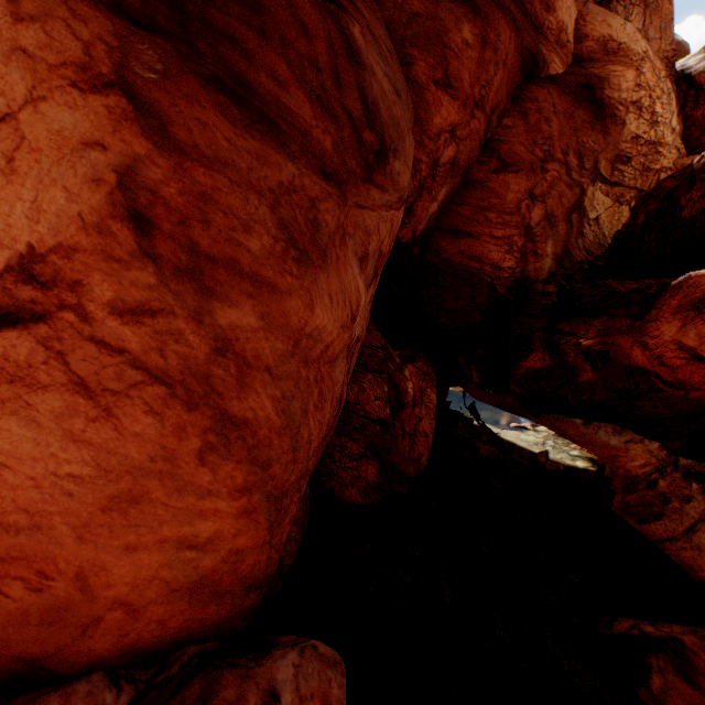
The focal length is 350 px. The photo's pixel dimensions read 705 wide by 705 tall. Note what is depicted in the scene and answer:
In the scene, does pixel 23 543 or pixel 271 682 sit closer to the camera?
pixel 23 543

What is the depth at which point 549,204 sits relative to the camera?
16.3 meters

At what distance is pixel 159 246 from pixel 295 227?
111 inches

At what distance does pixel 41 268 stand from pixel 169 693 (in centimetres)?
758

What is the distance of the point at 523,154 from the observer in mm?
15703

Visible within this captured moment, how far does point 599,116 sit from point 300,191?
1706cm

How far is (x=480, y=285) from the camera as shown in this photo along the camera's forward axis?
17047mm

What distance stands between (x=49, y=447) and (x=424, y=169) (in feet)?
50.9

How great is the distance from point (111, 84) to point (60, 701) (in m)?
10.1

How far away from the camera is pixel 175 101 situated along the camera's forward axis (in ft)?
20.8

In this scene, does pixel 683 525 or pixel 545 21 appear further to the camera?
pixel 545 21

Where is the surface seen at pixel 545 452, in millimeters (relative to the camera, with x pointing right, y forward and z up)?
(15502, 28266, -7994)

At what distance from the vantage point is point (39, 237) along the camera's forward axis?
570 centimetres

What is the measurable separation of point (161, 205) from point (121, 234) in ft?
2.79

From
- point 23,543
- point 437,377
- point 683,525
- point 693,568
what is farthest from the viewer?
point 437,377

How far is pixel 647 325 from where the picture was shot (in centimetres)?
1071

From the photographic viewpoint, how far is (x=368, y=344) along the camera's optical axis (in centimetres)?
1569

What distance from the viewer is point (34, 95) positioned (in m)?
5.78

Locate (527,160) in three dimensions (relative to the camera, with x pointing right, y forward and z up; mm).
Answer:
(7797, 15742, 8584)

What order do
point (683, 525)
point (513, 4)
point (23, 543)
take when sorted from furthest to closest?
point (513, 4) > point (683, 525) > point (23, 543)

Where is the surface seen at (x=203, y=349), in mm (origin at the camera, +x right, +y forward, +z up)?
(-2823, 6668, 52)

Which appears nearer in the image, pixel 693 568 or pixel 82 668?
pixel 82 668

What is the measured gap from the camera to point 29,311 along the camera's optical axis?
5.72m
